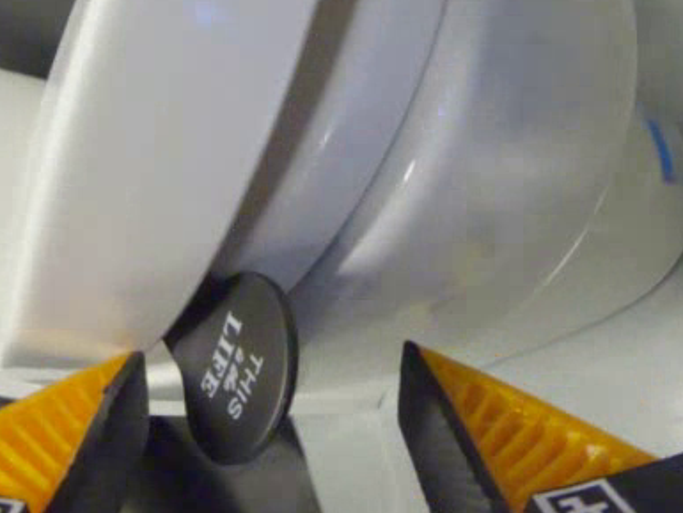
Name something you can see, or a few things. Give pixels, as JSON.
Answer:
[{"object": "bowl", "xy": [499, 134]}, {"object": "round black knob", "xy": [236, 364]}, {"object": "seat", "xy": [401, 27]}, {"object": "toilet lid", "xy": [197, 9]}]

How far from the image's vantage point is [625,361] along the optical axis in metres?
0.333

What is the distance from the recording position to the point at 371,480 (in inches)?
20.33

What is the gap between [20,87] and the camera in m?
0.428

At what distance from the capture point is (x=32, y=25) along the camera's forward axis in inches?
23.33

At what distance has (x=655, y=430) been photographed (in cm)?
30.1
